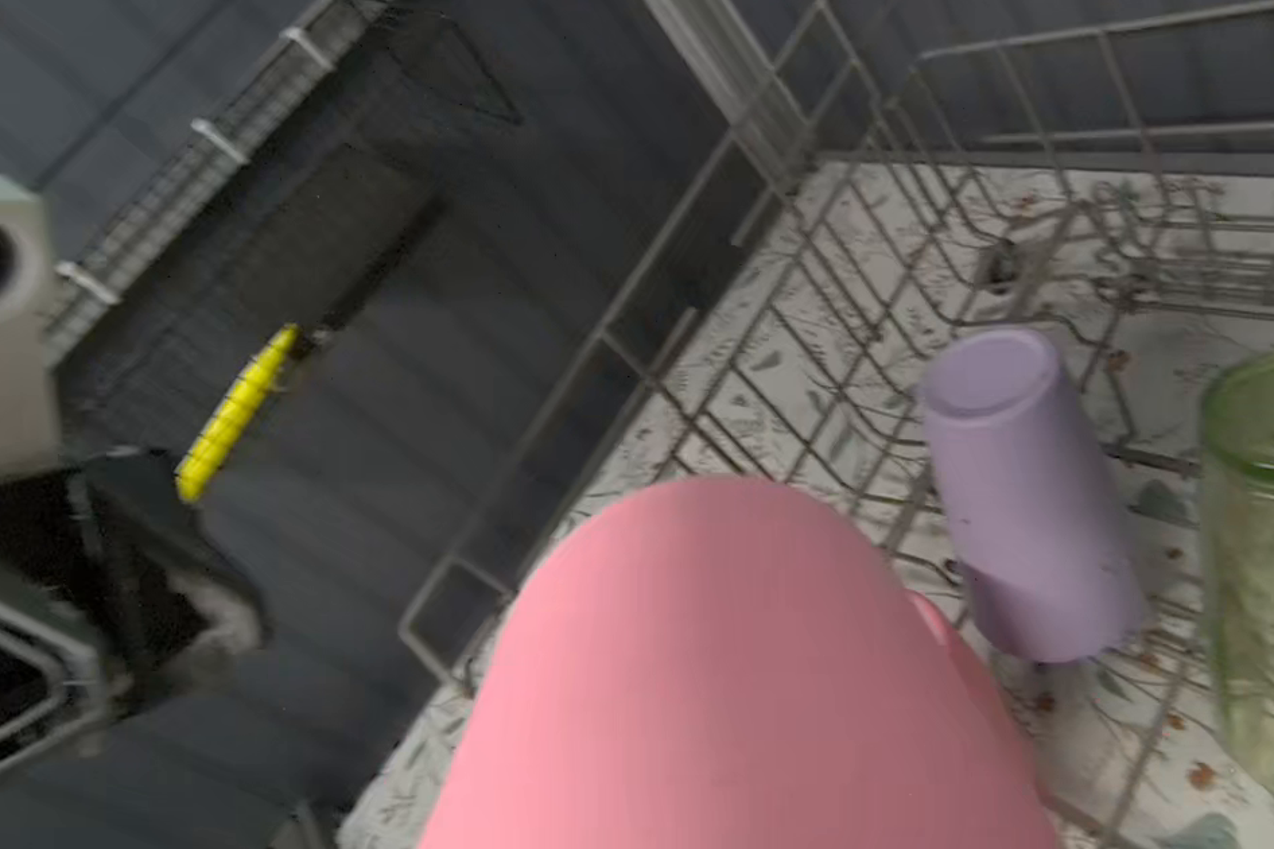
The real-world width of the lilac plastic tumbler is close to 6.7 centimeters.
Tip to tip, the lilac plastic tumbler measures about 14.0 centimeters.
